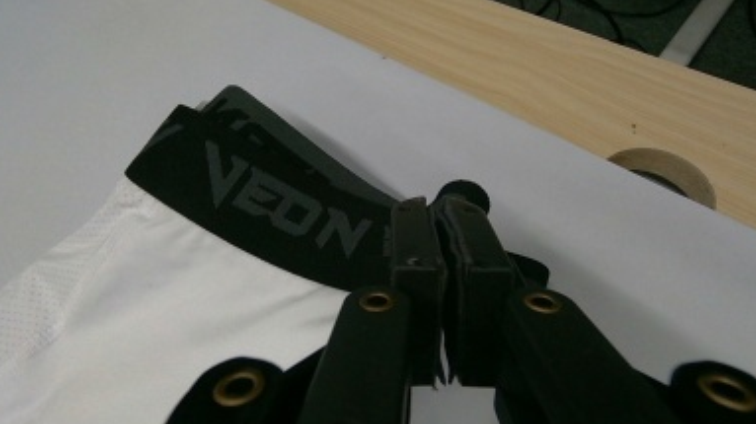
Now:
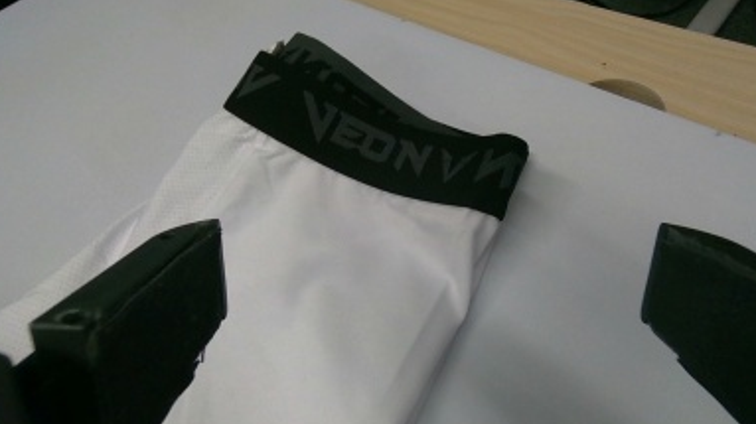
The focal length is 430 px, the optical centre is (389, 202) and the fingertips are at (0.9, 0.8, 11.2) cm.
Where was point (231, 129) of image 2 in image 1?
[116, 192]
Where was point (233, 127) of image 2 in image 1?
[119, 189]
